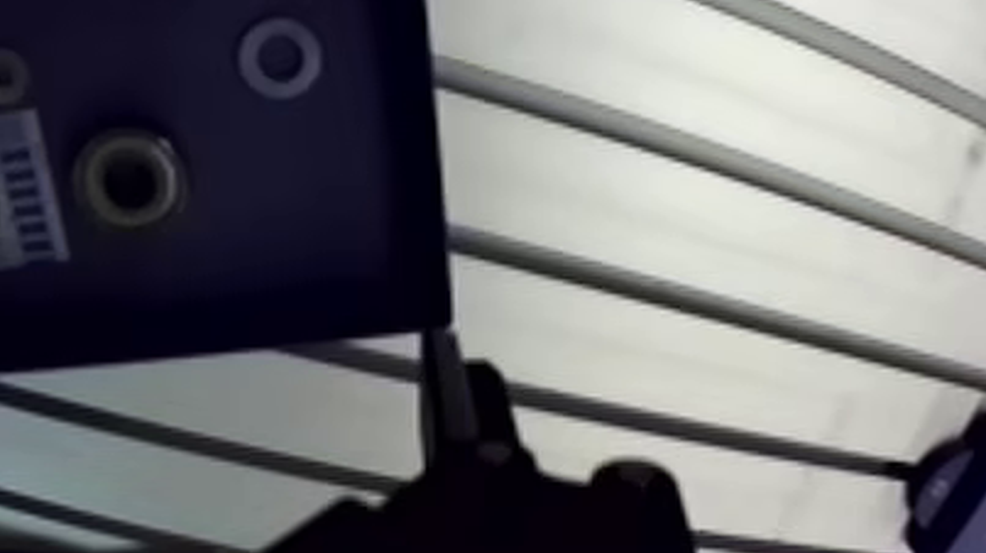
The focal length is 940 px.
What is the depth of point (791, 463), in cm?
33.9
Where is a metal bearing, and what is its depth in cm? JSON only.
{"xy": [277, 79], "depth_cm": 26.4}
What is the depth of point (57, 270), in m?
0.289
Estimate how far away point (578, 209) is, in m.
0.292
